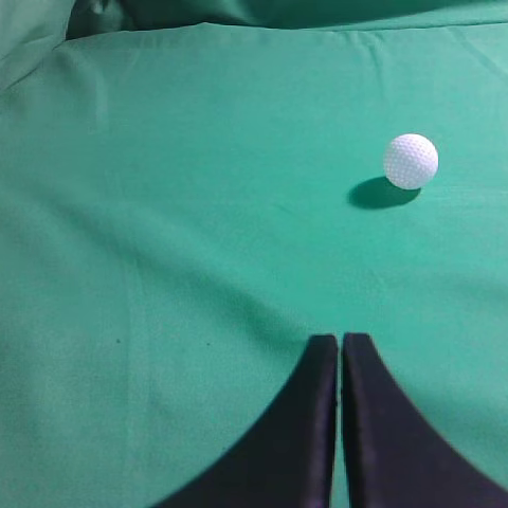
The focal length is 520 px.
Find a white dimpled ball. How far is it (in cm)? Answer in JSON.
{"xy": [411, 158], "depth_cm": 32.9}
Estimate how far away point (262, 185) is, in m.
0.36
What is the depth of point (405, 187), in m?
0.35
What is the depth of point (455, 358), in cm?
26.2
